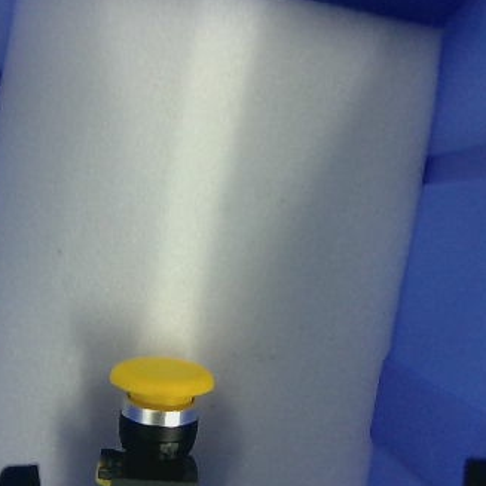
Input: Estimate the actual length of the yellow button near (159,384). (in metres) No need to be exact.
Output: 0.04
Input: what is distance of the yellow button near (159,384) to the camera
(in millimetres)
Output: 275
